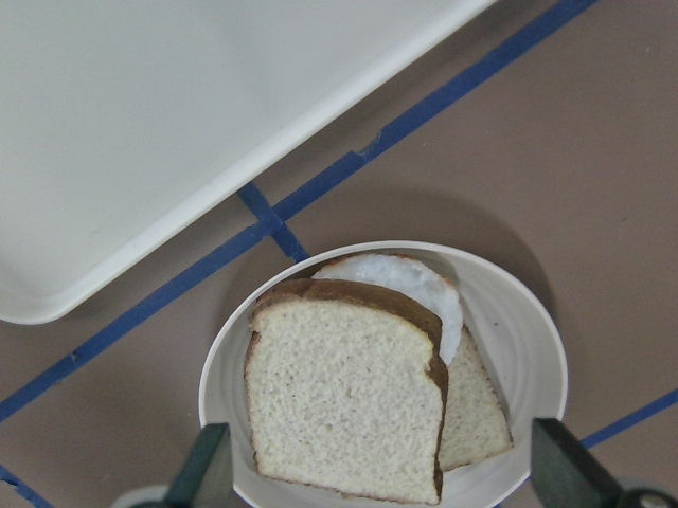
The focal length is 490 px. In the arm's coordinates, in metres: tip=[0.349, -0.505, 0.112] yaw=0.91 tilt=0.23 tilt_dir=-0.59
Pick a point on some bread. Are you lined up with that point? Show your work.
Bread: pixel (346, 373)
Where the gripper would land: (365, 338)
Error right in the picture ≈ -0.009 m
Error up in the picture ≈ -0.021 m
Picture right, in the arm's axes = (cos(yaw), sin(yaw)) = (cos(0.91), sin(0.91)) = (0.614, 0.790)
Picture up, in the arm's axes = (-sin(yaw), cos(yaw)) = (-0.790, 0.614)
Move = error right × picture right + error up × picture up = -0.009 × (0.614, 0.790) + (-0.021) × (-0.790, 0.614) = (0.011, -0.020) m
Goal = tip + move = (0.349, -0.505) + (0.011, -0.020) = (0.360, -0.525) m
Length of the move = √(0.011² + (-0.020)²) = 0.023 m
Lined up (within 0.02 m)? 0.023 ≥ 0.02, so no
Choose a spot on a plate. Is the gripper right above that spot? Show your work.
Plate: pixel (514, 330)
Where the gripper would land: (365, 338)
Error right in the picture ≈ 0.085 m
Error up in the picture ≈ -0.021 m
Picture right, in the arm's axes = (cos(yaw), sin(yaw)) = (cos(0.91), sin(0.91)) = (0.614, 0.790)
Picture up, in the arm's axes = (-sin(yaw), cos(yaw)) = (-0.790, 0.614)
Move = error right × picture right + error up × picture up = 0.085 × (0.614, 0.790) + (-0.021) × (-0.790, 0.614) = (0.069, 0.054) m
Goal = tip + move = (0.349, -0.505) + (0.069, 0.054) = (0.418, -0.451) m
Length of the move = √(0.069² + 0.054²) = 0.088 m
Lined up (within 0.02 m)? 0.088 ≥ 0.02, so no
